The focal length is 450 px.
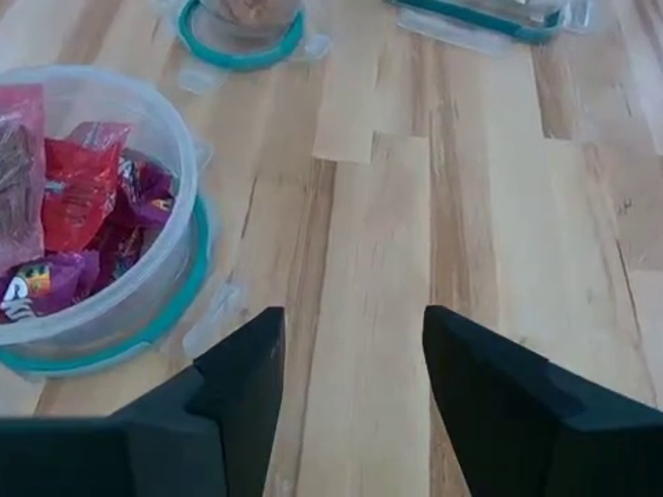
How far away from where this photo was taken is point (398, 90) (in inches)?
14.58

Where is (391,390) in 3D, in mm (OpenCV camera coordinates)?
(35, 82, 261)

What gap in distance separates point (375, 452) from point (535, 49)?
0.368 metres

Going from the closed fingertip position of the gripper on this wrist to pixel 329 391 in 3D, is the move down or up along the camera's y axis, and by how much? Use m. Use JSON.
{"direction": "down", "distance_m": 0.063}

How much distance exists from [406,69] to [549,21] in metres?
0.147

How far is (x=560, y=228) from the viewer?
319 millimetres

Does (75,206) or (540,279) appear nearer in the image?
(75,206)

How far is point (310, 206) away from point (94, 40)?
247 millimetres

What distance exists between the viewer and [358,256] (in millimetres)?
299

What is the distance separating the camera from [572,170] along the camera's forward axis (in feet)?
1.126

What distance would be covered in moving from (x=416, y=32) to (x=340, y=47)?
0.073 meters

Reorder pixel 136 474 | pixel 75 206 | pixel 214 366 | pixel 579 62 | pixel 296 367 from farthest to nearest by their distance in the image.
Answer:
pixel 579 62 > pixel 296 367 > pixel 75 206 > pixel 214 366 > pixel 136 474

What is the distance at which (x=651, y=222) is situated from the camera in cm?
32.5

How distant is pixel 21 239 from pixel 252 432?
0.202m

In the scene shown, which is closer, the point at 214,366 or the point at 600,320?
the point at 214,366

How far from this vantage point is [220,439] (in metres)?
0.057

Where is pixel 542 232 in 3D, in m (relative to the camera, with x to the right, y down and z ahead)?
(0.147, -0.011, 0.316)

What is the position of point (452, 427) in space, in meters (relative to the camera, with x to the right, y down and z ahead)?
(0.025, 0.037, 0.091)

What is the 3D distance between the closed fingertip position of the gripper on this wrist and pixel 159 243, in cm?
13.2

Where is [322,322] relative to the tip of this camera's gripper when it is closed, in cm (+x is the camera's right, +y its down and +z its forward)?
(-1.3, 2.6, 16.7)

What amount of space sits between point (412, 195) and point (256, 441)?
266 mm

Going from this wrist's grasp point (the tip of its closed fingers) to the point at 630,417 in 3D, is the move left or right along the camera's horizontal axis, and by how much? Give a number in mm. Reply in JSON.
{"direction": "right", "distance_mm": 32}

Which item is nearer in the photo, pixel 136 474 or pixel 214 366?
pixel 136 474

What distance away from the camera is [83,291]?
21.4cm

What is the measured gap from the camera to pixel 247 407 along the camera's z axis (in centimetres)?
7.0

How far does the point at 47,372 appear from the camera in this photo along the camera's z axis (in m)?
0.242

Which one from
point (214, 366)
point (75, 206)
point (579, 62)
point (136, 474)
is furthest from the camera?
point (579, 62)
